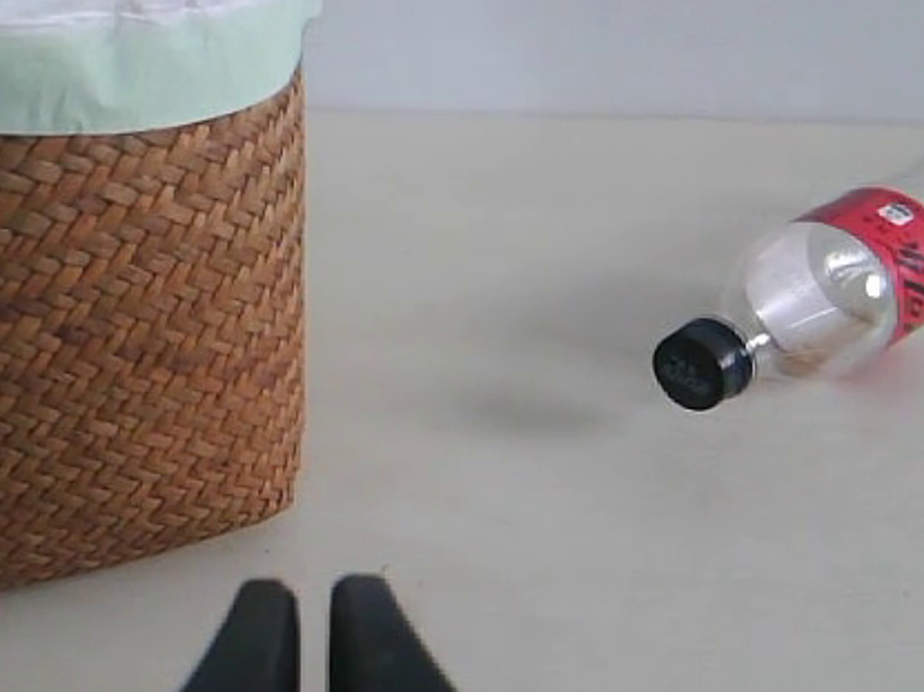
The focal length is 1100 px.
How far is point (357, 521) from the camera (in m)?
0.38
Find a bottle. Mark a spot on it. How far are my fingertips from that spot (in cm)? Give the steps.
Where the fingertips would meet: pixel (319, 647), depth ≈ 12.0 cm
Bottle: pixel (847, 279), depth ≈ 40.7 cm
Ahead = object depth − fingertip depth = 40.7 − 12.0 = 28.7 cm
Right of the fingertips ≈ 19.3 cm
Down from the fingertips ≈ -6.0 cm
Distance = √(ahead² + right² + down²) = √(28.7² + 19.3² + (-6.0)²) = 35.1 cm
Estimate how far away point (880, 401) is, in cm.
42.7
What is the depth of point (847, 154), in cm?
60.3
